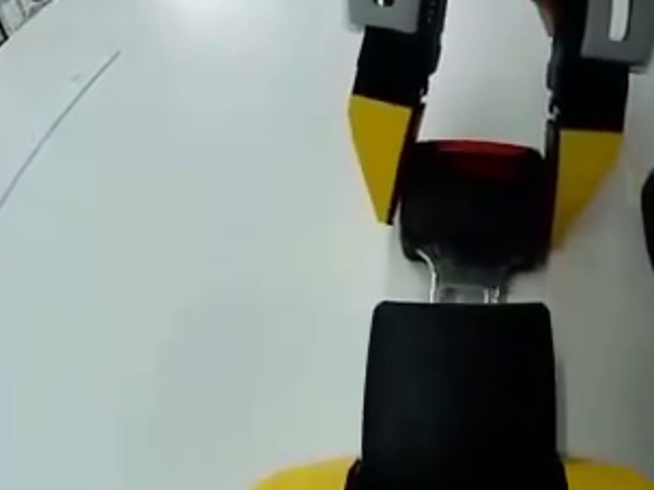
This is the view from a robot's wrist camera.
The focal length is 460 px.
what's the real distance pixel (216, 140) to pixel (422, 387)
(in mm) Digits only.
183
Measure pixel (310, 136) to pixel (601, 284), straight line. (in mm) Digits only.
152
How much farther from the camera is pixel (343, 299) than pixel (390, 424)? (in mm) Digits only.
61
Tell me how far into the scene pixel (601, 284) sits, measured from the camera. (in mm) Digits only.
145
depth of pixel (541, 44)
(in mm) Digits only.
242
